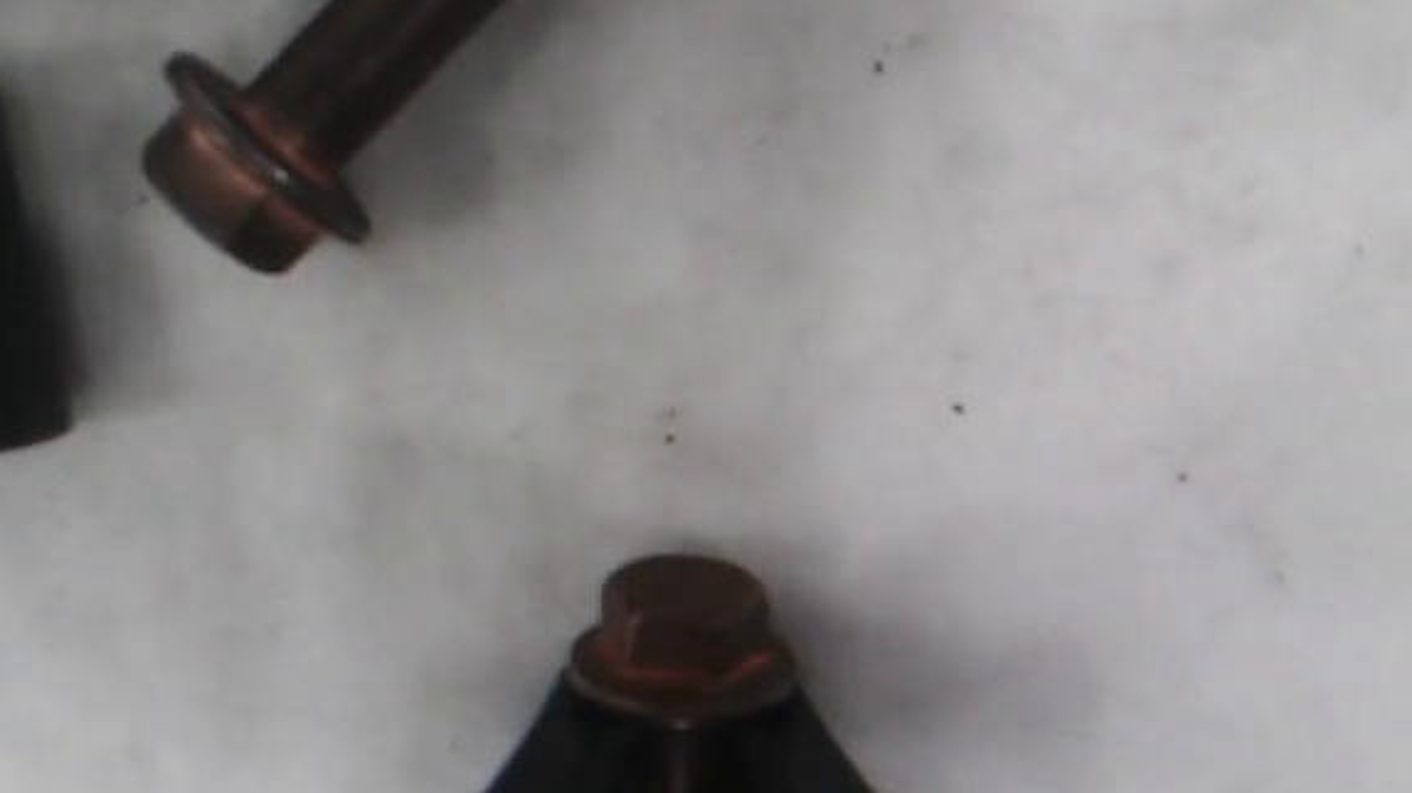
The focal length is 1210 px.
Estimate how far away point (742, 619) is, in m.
0.11
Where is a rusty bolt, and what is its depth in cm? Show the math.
Pixel: (688, 651)
Edge pixels: (577, 642), (782, 642)
Size in the image = 782 - 577 = 205 px
Physical size ≈ 1.9 cm
Depth = focal length × physical size / size in the image = 1210 × 1.9 / 205 = 11.2 cm
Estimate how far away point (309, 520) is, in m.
0.12
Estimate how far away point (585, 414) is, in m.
0.11
